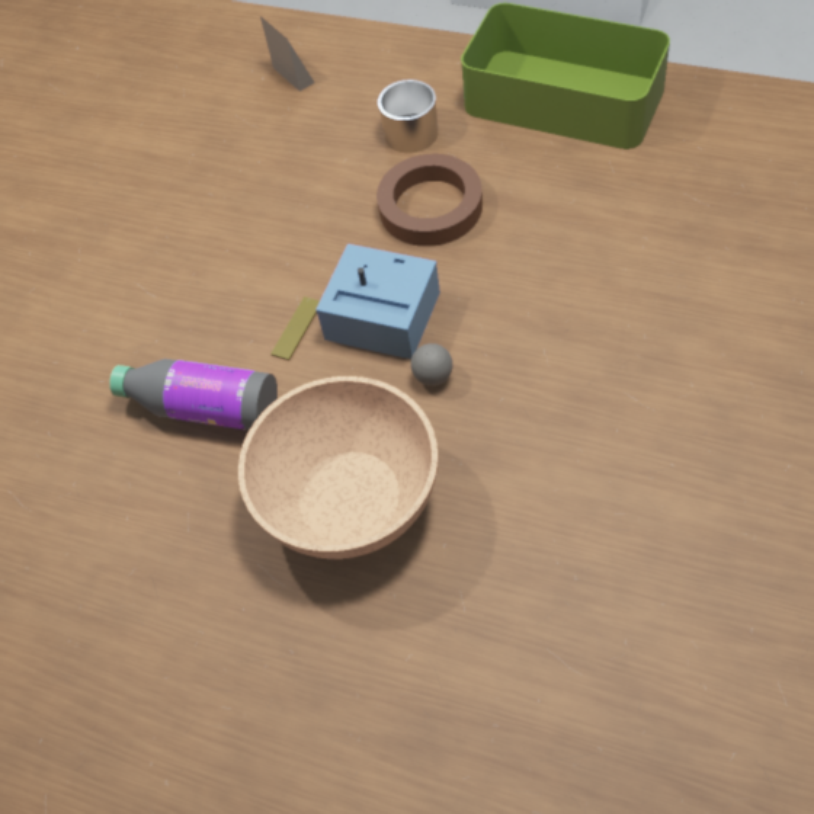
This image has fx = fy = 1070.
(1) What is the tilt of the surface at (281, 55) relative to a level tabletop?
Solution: 90 degrees
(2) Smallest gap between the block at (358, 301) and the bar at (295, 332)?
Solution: 19 millimetres
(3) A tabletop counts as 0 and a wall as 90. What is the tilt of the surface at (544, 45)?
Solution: 90 degrees
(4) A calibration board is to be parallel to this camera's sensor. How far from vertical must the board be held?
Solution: 56 degrees
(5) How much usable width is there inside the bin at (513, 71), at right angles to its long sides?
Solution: 112 millimetres
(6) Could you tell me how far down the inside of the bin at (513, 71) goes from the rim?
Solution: 66 millimetres
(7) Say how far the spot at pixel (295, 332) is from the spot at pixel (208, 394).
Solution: 130 millimetres
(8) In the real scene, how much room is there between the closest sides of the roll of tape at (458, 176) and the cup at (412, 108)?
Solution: 30 millimetres
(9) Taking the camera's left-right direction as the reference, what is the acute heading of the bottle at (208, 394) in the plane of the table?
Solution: 13 degrees
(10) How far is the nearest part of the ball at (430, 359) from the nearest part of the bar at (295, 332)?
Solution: 123 millimetres
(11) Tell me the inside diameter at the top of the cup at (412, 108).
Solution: 58 millimetres
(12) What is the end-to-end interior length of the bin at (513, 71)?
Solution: 204 millimetres
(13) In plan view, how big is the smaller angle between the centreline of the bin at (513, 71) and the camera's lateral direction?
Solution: 23 degrees
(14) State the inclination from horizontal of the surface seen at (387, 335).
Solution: 90 degrees
